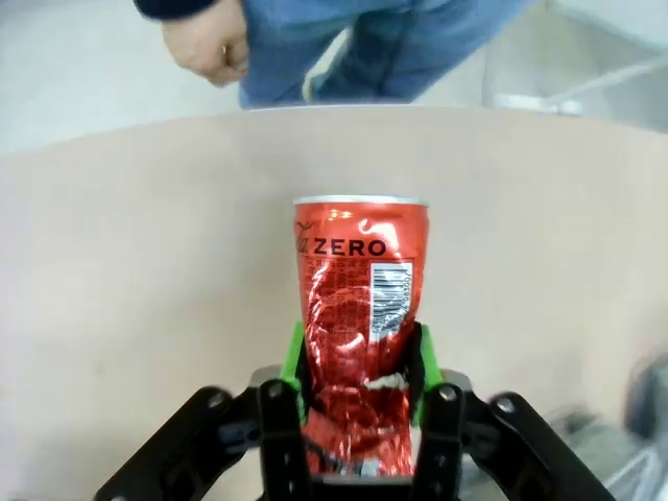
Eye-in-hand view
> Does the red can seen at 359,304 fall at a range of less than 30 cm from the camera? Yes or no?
Yes
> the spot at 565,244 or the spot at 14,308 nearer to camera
spot at 14,308
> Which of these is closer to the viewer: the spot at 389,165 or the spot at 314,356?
spot at 314,356
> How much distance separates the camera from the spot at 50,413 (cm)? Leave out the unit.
22.5
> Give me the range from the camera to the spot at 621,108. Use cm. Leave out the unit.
130.8
